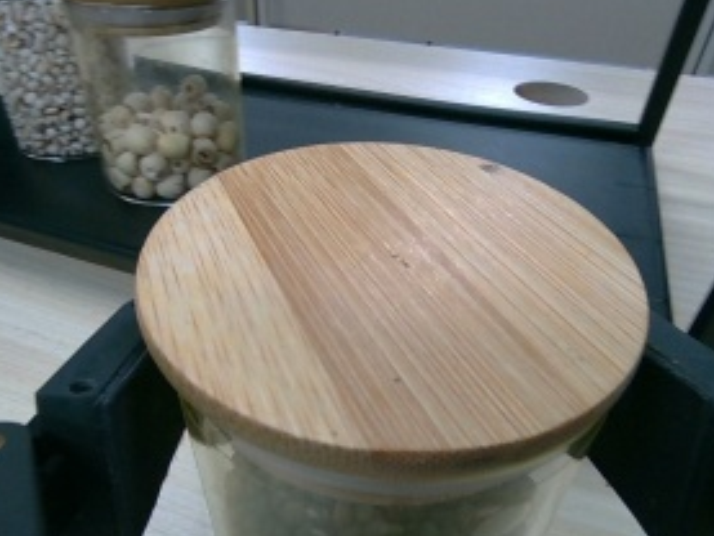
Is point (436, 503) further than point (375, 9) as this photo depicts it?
No

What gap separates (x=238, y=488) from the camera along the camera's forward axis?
2.71 inches

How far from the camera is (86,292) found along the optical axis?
24.6cm

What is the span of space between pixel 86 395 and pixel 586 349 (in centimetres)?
5.9

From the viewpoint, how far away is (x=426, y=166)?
0.331 ft

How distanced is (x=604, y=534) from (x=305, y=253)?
0.146 m

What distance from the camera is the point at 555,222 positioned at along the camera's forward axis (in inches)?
3.42

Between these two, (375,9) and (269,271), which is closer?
(269,271)

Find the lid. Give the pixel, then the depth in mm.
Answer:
(395, 305), 70 mm

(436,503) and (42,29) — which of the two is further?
(42,29)

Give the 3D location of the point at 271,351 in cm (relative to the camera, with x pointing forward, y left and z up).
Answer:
(6.3, 1.0, -1.0)

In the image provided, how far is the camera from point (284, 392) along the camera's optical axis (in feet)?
0.193

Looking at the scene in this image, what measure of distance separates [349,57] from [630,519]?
1.504 feet

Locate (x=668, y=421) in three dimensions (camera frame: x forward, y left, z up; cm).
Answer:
(7.4, -4.1, -2.0)

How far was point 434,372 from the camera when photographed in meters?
0.062

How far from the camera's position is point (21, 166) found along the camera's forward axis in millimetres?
319

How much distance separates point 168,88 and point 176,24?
29mm

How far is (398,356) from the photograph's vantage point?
0.063m
